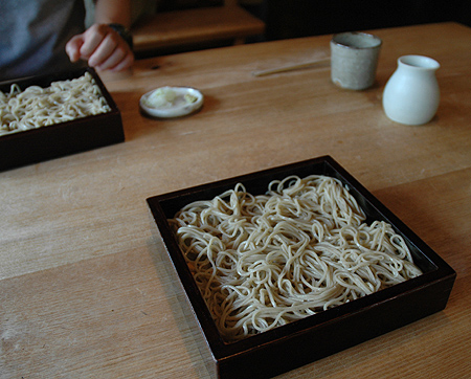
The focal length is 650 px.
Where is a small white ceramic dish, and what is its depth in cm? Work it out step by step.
Location: (171, 102)
Edges: (139, 105), (203, 98)
Span in pixels = sqrt((203 - 139)^2 + (105 - 98)^2) = 64 px
Real span: about 9.3 cm
Distance from the camera = focal length * real span / span in pixels = 650 * 9.3 / 64 = 94.5 cm
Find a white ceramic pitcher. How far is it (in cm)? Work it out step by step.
Location: (412, 91)
Edges: (404, 123), (421, 56)
Span in pixels = sqrt((421 - 404)^2 + (123 - 56)^2) = 69 px
Real span: about 9.5 cm
Distance from the camera = focal length * real span / span in pixels = 650 * 9.5 / 69 = 89.5 cm
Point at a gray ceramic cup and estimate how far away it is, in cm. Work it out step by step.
Location: (354, 60)
Edges: (350, 88), (358, 32)
Span in pixels = sqrt((358 - 350)^2 + (88 - 32)^2) = 57 px
Real span: about 8.4 cm
Distance from the camera = focal length * real span / span in pixels = 650 * 8.4 / 57 = 95.8 cm
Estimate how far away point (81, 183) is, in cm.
81.5
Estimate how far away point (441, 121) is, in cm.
92.3
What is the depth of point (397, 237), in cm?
68.2
